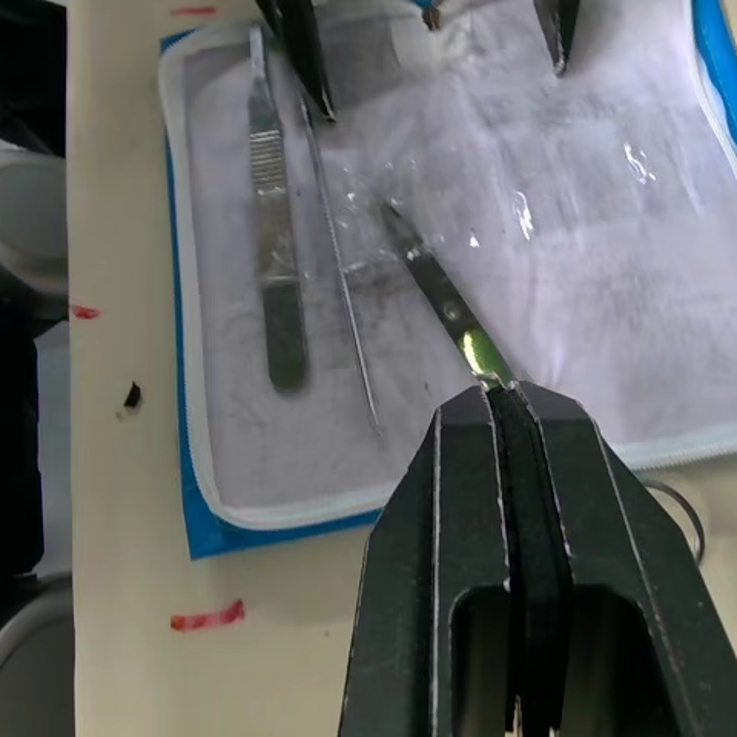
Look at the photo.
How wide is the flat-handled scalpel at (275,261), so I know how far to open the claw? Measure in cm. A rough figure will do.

1 cm

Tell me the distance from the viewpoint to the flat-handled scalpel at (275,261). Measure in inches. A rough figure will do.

7 in

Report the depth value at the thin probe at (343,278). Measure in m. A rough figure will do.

0.18 m

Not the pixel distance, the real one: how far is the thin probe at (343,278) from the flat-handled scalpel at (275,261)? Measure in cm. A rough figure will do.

2 cm

